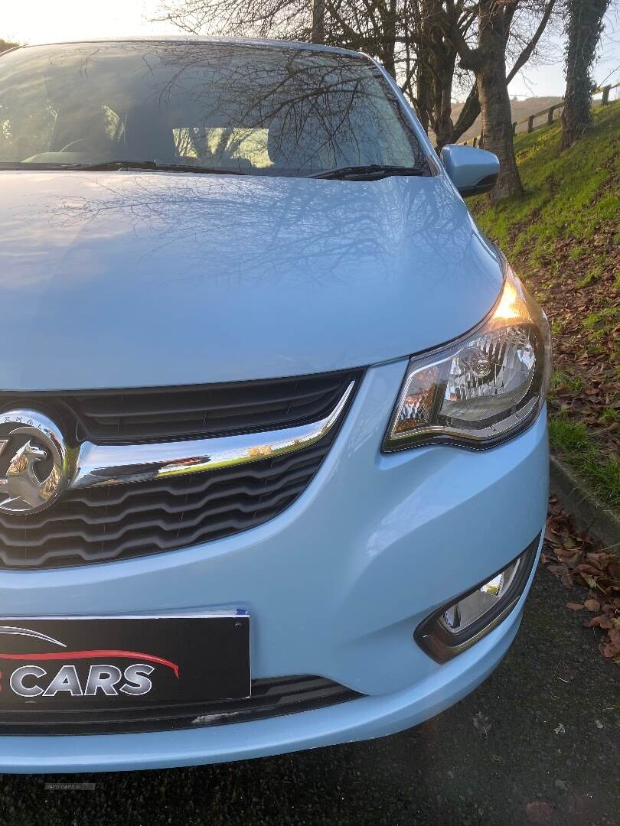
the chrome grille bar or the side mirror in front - the chrome grille bar
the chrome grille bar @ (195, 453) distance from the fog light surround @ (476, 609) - 0.48 metres
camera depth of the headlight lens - 1.29 metres
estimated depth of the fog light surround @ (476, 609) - 1.31 metres
